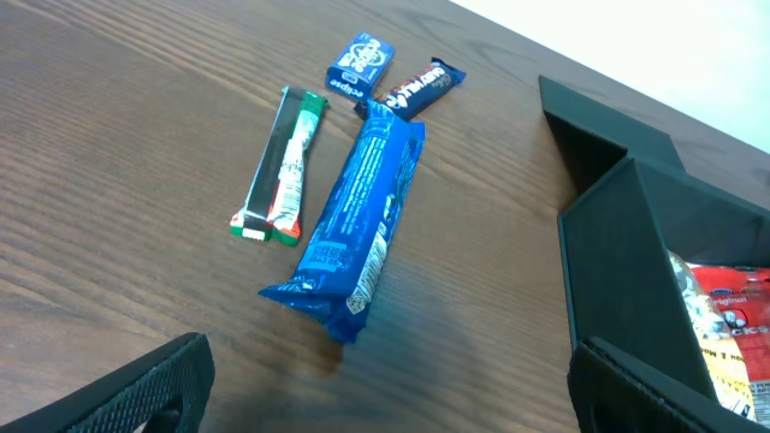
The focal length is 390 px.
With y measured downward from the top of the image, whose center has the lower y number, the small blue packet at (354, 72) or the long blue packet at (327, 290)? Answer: the small blue packet
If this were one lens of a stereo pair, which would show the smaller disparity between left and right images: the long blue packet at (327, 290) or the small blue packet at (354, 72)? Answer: the small blue packet
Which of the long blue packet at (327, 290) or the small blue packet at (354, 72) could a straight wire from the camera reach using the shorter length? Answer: the long blue packet
